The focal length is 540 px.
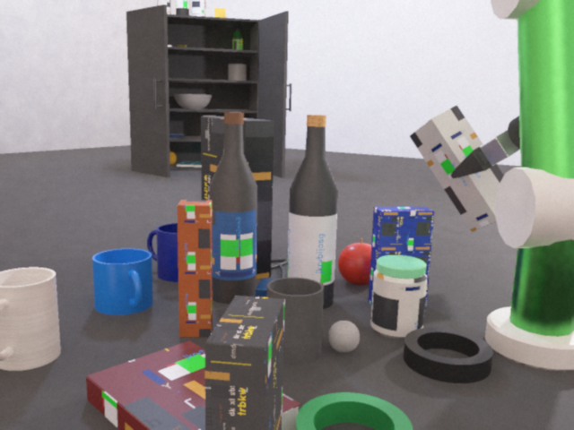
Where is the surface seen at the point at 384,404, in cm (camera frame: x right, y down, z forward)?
(9.7, 19.0, 53.8)

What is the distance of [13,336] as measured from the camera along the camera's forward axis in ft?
2.051

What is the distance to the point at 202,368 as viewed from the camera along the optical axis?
23.29 inches

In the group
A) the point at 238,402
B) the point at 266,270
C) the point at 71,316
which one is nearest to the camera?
the point at 238,402

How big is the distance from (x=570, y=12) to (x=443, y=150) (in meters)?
0.317

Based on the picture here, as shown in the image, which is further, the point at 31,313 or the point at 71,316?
the point at 71,316

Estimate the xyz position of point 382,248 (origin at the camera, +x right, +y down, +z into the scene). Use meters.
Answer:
(0.147, 0.052, 0.826)

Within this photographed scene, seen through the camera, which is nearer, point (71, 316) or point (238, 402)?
point (238, 402)

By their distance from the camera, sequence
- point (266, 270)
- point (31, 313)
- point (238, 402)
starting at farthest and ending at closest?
1. point (266, 270)
2. point (31, 313)
3. point (238, 402)

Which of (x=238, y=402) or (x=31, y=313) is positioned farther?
(x=31, y=313)

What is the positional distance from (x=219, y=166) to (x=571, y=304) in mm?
528

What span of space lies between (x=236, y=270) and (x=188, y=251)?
6.03 inches

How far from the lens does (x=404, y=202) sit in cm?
181.8

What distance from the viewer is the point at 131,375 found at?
57.2 centimetres

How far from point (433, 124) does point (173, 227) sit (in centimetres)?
51.0

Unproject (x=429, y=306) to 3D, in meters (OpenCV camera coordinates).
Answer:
(0.230, 0.149, 0.870)

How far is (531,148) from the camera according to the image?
678 mm

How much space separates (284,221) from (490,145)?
0.721 m

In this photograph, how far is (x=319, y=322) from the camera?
2.206 ft

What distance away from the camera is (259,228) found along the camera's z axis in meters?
0.964

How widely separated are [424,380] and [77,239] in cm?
88.5

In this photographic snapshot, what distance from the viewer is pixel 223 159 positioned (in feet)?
2.744

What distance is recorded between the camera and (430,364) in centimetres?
63.6
